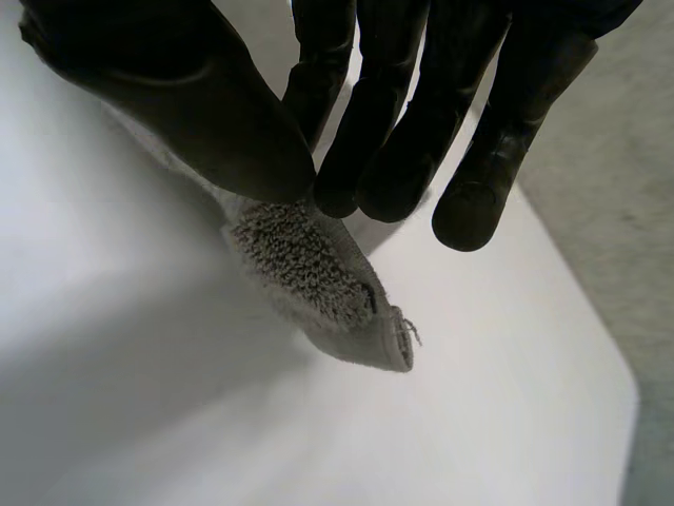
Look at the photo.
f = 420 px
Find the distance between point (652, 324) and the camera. 24 inches
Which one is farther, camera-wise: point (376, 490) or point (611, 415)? Point (611, 415)
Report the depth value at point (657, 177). 22 inches
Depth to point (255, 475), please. 8 inches
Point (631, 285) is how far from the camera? 24 inches
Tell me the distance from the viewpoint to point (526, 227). 24 inches
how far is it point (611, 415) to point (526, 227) 11 inches
